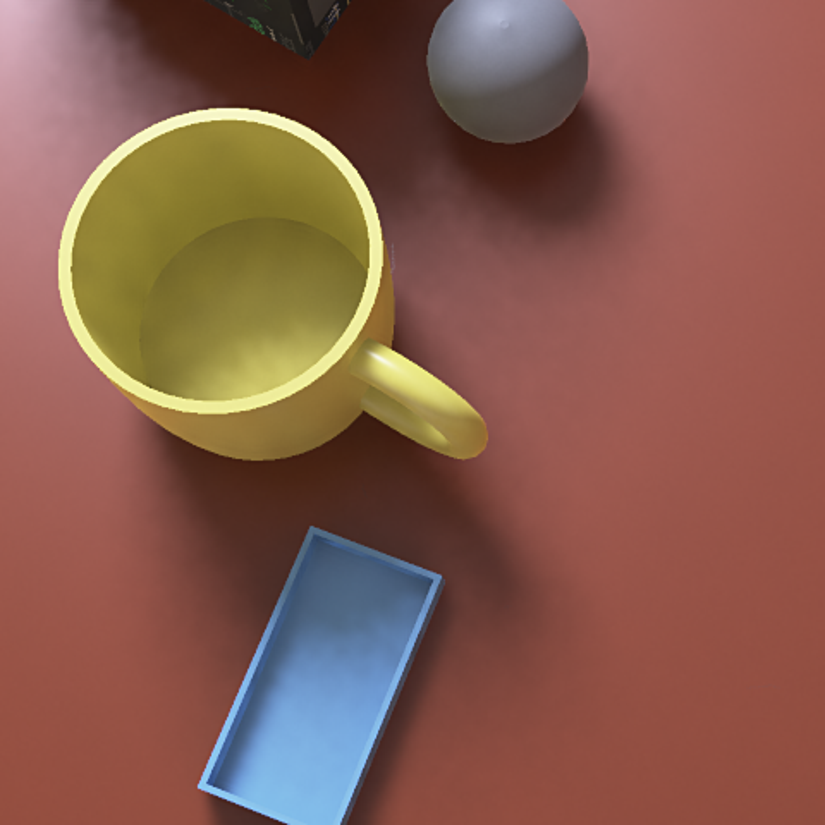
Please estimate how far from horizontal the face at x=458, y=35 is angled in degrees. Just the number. 35
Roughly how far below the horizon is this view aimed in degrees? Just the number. 73
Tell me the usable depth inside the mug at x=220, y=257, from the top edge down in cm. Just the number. 6
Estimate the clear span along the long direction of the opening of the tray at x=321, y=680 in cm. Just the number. 7
